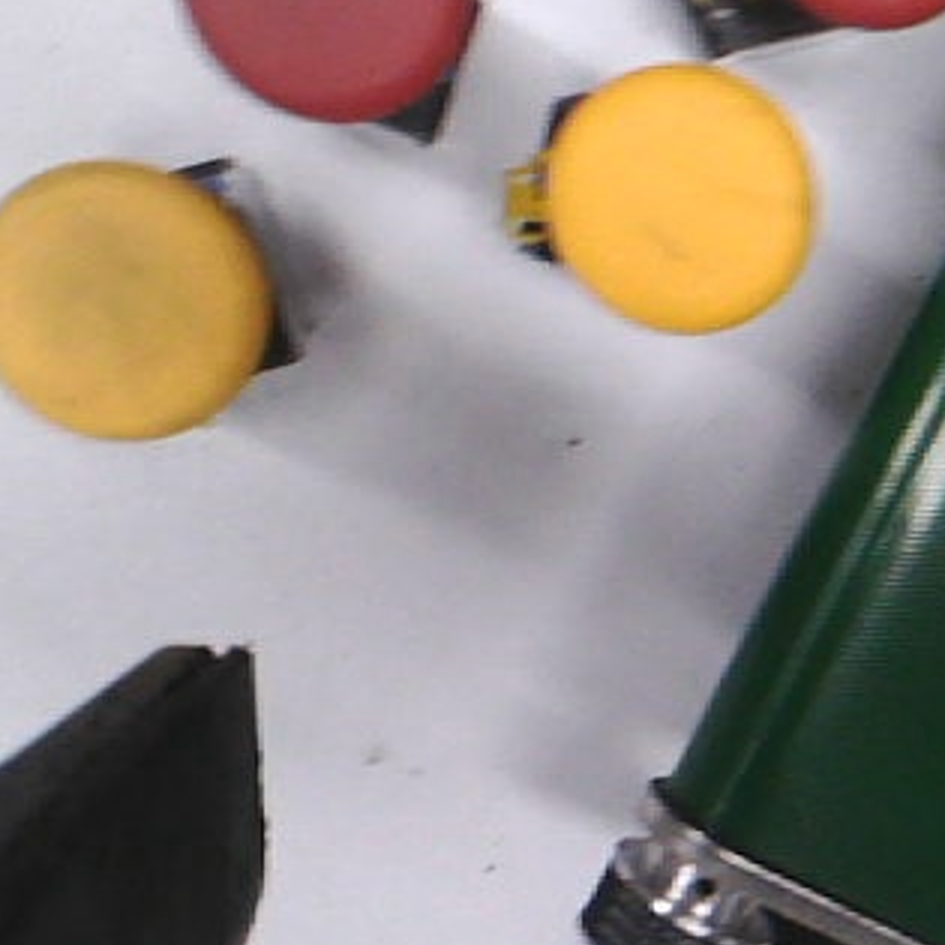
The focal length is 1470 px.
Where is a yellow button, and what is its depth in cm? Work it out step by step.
Position in the image: (115, 289)
Opposite edges: (120, 163), (120, 436)
Size in pixels = 436 − 163 = 273 px
Physical size ≈ 3.6 cm
Distance from the camera = focal length × physical size / size in pixels = 1470 × 3.6 / 273 = 19.4 cm
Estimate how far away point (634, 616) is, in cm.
28.9
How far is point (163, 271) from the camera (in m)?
0.20
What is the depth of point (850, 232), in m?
0.28
